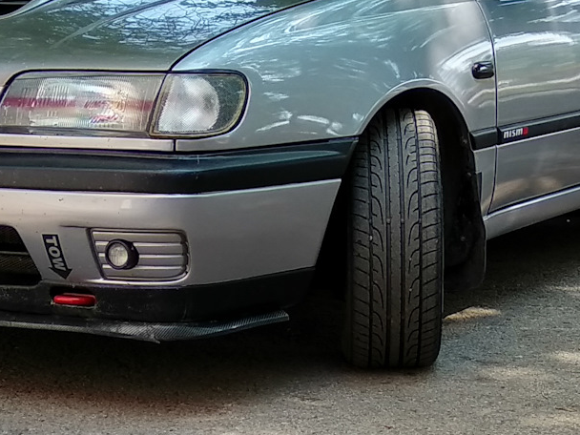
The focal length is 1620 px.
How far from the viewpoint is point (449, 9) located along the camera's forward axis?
173 inches

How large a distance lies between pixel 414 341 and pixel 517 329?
0.79m

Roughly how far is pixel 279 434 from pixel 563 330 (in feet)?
4.70

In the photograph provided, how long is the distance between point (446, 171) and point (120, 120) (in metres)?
1.15

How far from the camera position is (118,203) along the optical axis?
142 inches

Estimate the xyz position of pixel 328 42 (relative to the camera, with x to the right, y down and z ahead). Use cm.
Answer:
(9, -43, 393)

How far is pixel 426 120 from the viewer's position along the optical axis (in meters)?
4.15

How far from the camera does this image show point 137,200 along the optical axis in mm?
3593

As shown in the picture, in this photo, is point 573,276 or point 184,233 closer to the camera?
point 184,233

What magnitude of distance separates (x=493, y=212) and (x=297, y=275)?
0.94m

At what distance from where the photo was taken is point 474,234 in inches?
176

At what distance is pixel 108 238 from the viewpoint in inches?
144

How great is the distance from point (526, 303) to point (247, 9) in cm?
174

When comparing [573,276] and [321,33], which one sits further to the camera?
[573,276]

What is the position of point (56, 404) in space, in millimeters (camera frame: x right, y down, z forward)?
(-549, 441, 3877)

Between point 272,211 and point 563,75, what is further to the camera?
point 563,75

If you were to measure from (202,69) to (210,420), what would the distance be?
31.8 inches

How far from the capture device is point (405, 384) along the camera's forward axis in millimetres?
4100

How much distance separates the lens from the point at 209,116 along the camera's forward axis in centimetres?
365

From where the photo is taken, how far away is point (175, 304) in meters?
3.70

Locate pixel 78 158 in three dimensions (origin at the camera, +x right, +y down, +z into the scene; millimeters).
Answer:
(-473, -132, 3656)
